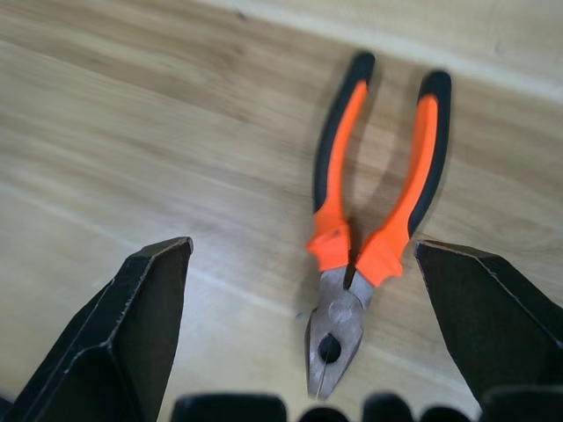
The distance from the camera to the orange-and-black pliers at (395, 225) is 159 mm.
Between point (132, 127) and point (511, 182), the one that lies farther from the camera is point (132, 127).
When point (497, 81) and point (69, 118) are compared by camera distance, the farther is point (69, 118).
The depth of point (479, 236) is 167 mm.
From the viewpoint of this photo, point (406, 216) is 159 mm away.
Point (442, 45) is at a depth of 178 mm.
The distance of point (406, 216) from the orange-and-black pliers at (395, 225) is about 7 mm.
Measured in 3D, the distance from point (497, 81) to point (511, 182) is 51 mm.
